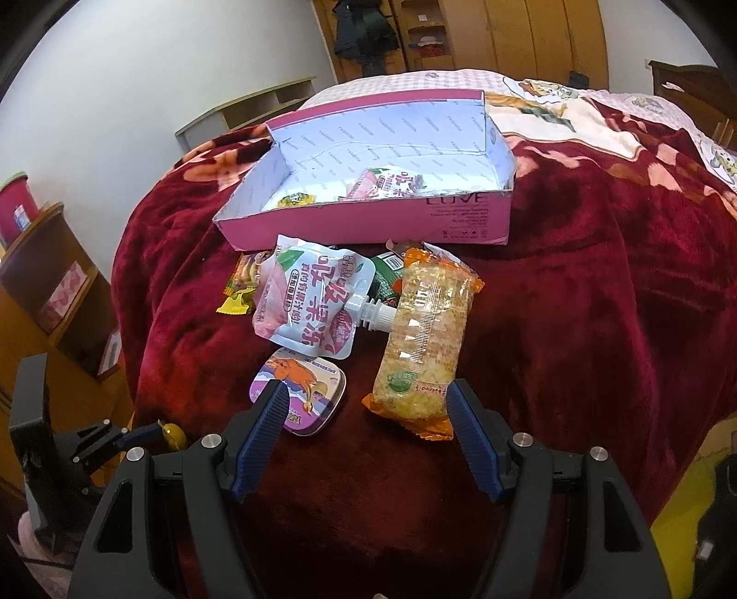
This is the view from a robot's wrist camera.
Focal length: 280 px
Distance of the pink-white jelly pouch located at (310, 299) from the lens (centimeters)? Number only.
17.1

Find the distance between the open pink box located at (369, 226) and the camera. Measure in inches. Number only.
8.6

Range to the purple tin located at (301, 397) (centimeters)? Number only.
15.4

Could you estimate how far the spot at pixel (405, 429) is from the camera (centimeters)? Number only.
14.3

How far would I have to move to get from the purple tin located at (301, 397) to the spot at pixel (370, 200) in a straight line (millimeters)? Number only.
141

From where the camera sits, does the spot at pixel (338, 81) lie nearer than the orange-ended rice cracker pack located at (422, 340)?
no

